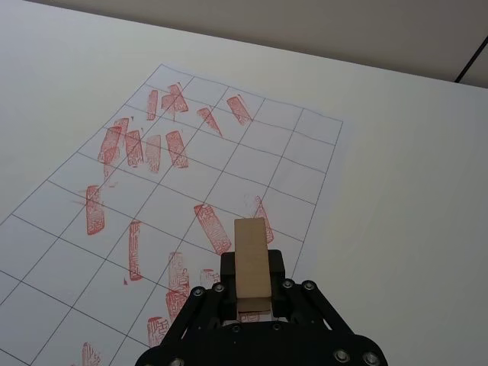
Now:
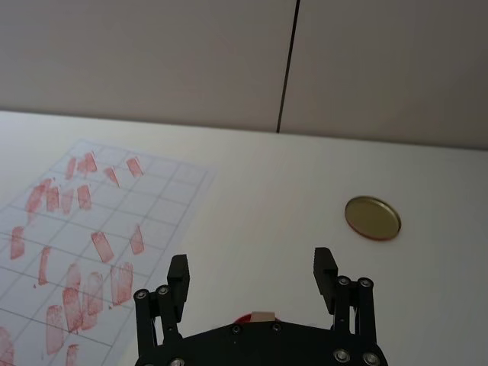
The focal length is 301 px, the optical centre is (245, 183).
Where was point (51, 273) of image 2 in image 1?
[145, 262]
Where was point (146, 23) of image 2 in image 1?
out of view
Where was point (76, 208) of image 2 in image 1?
[168, 164]
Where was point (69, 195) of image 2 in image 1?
[155, 144]
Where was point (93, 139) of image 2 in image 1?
[178, 64]
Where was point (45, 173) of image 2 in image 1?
[119, 109]
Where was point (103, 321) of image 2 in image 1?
hidden
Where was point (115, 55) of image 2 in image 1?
out of view
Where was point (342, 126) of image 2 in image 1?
out of view
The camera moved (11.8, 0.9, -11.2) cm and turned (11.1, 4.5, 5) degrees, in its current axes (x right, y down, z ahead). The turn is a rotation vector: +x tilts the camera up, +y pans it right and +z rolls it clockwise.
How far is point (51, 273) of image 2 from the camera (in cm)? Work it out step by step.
In image 1: (145, 262)
Lens distortion: small
With the camera's turn undone = (145, 262) rotated by (-11.1, -4.5, -5) degrees = (120, 343)
Disparity in y = 343 - 273 = 70 px
Pixels from centre = 343 - 183 = 160 px
Depth = (focal length * move down - pixels from centre * move ahead) / disparity = (301 * 0.9 - 160 * (-11.2)) / 70 = (270.9 - (-1792)) / 70 = 2062.9 / 70 = 29.5 cm
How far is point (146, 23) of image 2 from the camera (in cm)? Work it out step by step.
In image 1: out of view, so can't triangulate
Estimated depth ~ 39.3 cm
